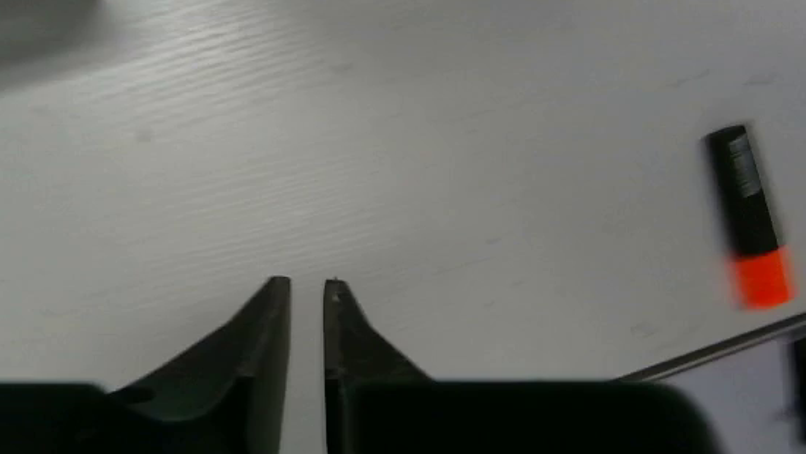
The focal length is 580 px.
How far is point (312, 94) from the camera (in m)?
0.284
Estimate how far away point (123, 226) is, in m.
0.280
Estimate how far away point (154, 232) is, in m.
0.282
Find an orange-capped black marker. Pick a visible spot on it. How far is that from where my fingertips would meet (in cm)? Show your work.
Where the fingertips would meet: pixel (306, 291), depth ≈ 14.9 cm
Orange-capped black marker: pixel (758, 254), depth ≈ 31.5 cm
Ahead = object depth − fingertip depth = 31.5 − 14.9 = 16.6 cm
Right of the fingertips ≈ 24.5 cm
Down from the fingertips ≈ -0.2 cm
Distance = √(ahead² + right² + down²) = √(16.6² + 24.5² + (-0.2)²) = 29.6 cm
